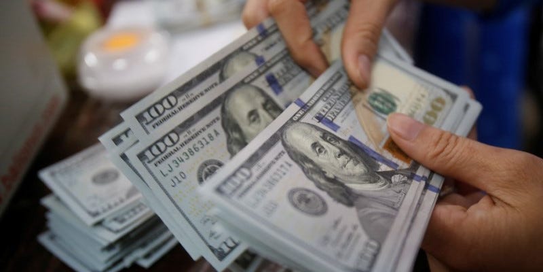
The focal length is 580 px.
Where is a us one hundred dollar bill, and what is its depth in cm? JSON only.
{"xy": [125, 166], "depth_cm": 24.0}
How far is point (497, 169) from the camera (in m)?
0.249
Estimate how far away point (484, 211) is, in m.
0.245
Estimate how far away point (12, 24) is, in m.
0.319
